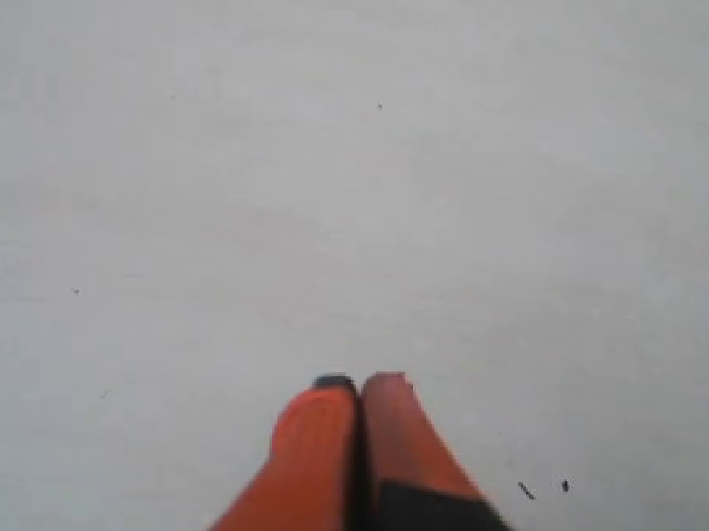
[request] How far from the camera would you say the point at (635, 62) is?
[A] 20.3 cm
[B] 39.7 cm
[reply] B
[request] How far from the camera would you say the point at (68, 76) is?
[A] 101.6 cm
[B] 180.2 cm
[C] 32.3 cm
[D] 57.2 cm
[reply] C
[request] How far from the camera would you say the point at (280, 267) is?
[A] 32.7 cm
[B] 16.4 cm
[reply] A
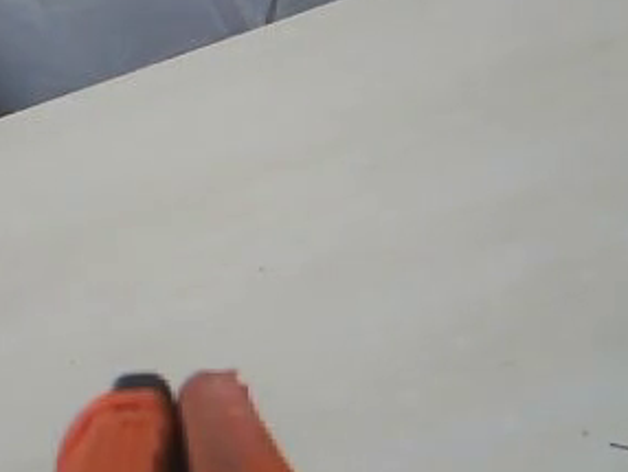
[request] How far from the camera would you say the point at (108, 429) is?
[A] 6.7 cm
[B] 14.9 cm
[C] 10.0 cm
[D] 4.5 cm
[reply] C
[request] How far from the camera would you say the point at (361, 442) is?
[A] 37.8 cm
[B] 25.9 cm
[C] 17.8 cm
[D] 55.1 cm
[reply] A
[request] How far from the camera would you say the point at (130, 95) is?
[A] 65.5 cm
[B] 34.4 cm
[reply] A
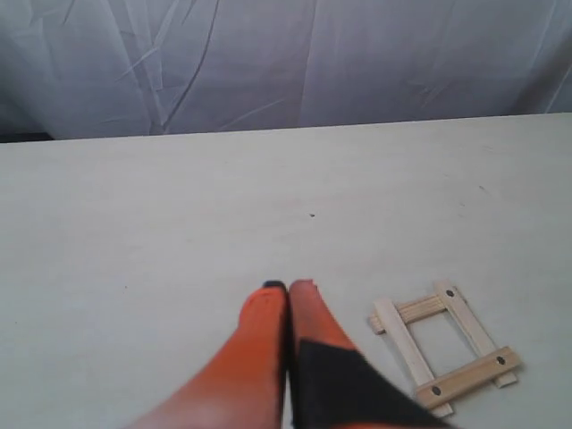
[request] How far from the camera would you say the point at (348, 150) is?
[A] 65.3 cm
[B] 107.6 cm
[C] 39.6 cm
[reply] A
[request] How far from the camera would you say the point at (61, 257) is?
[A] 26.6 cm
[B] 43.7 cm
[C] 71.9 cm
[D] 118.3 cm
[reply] B
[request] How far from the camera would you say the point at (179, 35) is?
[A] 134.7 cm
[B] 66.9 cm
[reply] B
